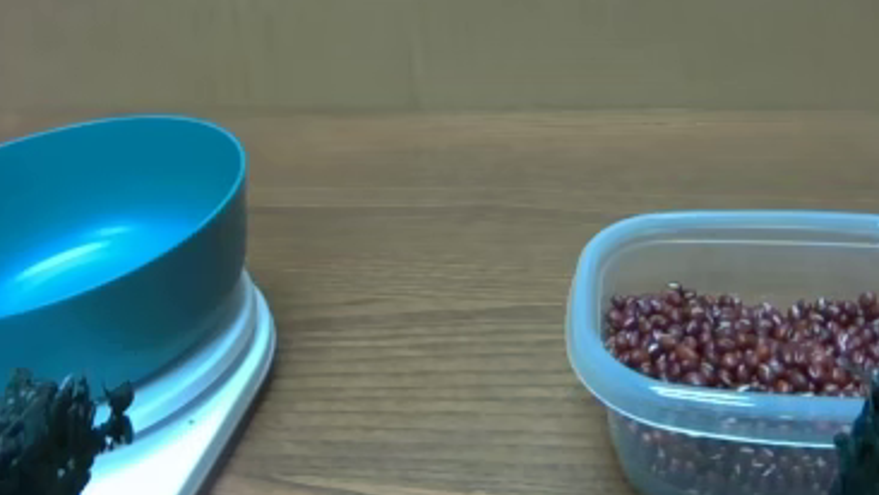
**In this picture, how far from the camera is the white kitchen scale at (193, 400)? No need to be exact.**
roughly 32 cm

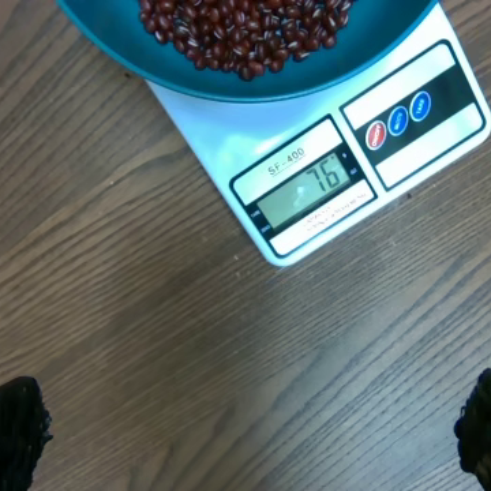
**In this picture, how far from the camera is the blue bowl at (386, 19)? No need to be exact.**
roughly 19 cm

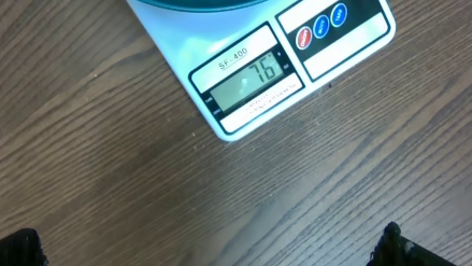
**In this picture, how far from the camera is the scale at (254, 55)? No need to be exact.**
roughly 25 cm

